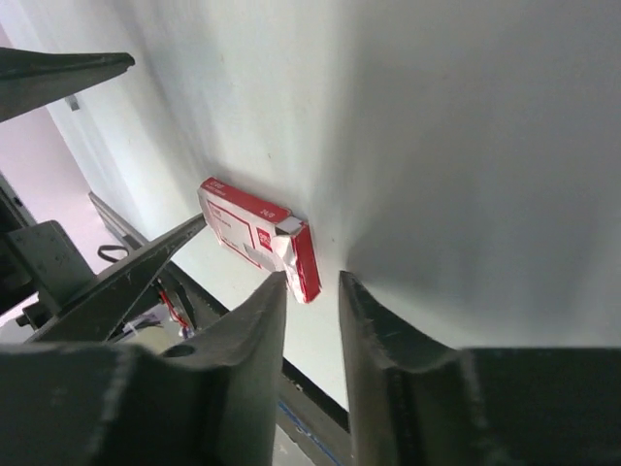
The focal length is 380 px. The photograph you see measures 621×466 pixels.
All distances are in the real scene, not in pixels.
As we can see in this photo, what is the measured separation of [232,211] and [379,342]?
11.6cm

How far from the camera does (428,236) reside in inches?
4.21

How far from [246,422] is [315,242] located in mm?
94

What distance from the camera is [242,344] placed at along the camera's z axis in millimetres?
78

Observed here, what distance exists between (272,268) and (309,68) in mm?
90

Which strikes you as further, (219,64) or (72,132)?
(72,132)

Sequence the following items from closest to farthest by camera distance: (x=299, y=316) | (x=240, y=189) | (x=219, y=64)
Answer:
(x=219, y=64) → (x=240, y=189) → (x=299, y=316)

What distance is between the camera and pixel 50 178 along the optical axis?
646 mm

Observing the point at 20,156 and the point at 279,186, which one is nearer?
the point at 279,186

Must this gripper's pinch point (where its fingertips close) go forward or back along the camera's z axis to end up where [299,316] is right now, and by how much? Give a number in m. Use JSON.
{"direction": "forward", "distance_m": 0.059}

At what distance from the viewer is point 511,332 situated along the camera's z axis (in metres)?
0.101

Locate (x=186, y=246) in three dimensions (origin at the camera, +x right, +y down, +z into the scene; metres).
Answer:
(-0.111, 0.009, 0.329)

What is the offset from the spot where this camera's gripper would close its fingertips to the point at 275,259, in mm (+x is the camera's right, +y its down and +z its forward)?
(-16, -6, 15)

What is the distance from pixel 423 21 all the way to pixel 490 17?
0.014 meters

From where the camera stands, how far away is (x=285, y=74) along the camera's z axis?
11.9 cm

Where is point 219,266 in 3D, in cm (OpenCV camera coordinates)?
(-7.0, 2.3, 28.1)

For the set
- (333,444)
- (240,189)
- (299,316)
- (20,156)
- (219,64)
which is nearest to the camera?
(219,64)

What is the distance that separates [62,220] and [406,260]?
738 millimetres

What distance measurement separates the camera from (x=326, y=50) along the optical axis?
102 millimetres

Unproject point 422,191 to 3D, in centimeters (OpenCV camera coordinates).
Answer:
(2.8, -1.2, 10.1)

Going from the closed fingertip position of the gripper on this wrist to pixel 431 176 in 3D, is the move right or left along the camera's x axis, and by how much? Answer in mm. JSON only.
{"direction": "right", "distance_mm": 31}

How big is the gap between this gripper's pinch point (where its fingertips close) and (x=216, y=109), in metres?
0.084

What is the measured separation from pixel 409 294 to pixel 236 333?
0.064 meters

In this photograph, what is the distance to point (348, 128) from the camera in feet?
0.361

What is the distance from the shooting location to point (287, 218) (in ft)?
0.507

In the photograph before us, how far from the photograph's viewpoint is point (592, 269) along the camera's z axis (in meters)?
0.077

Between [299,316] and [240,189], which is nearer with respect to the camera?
[240,189]
